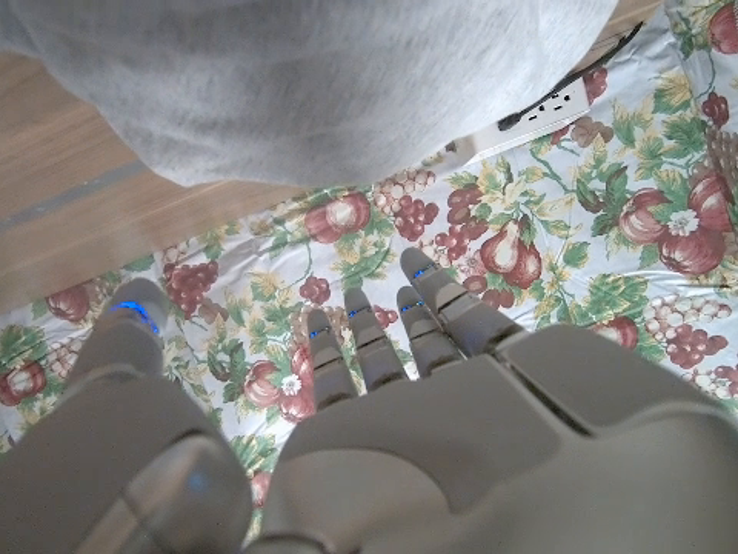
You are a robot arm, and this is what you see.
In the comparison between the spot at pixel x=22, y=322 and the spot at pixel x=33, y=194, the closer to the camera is the spot at pixel x=33, y=194.
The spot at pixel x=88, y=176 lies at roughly 8.8 inches from the camera.
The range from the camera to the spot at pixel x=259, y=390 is 20.3 inches.
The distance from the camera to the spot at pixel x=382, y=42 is 4.1 inches.
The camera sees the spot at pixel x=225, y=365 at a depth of 20.4 inches.
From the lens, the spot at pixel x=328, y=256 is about 19.7 inches away.
